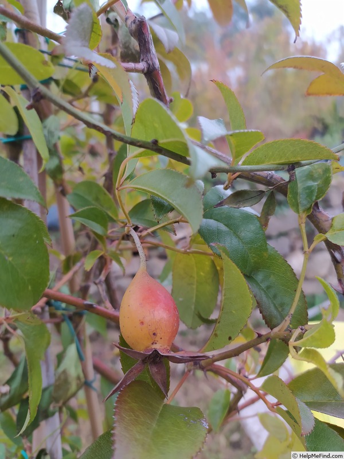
Question: Tell me whether the green leaf at <34, 358> is closer to the camera than the surface at <26, 261>. (Y/N)
Answer: N

Question: Between the surface at <1, 74> and the surface at <47, 376>, how much farther out is the latter, in cm? Just the number.
Answer: 7.7

Question: Kindly provide the distance between the green leaf at <34, 358> and the surface at <196, 268>. [cm] Just the number.
Answer: 7.8

